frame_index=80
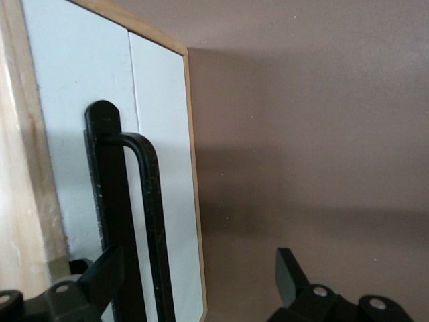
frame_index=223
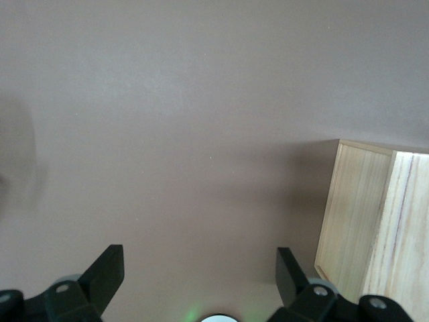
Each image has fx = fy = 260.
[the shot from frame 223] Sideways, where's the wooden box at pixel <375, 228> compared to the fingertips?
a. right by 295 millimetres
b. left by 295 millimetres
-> a
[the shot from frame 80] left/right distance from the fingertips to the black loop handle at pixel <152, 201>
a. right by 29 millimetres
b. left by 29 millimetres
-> b
